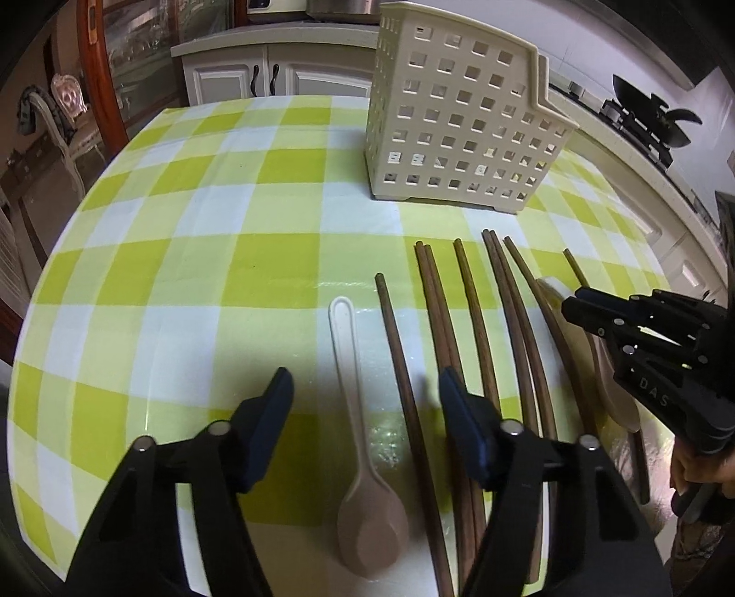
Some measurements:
[INFO] greater camera distance (the slim white spoon at <355, 413>, the checked tablecloth at <183, 193>): checked tablecloth
[INFO] nearer of pixel <364, 492> and pixel <472, 292>: pixel <364, 492>
[INFO] estimated depth of pixel <404, 310> (inches): 6.4
[INFO] closer one (pixel <200, 388>, pixel <401, 323>): pixel <200, 388>
[INFO] pixel <401, 323> / the checked tablecloth at <183, 193> distance (inches): 8.2
[INFO] pixel <319, 391> depth (inches): 5.3
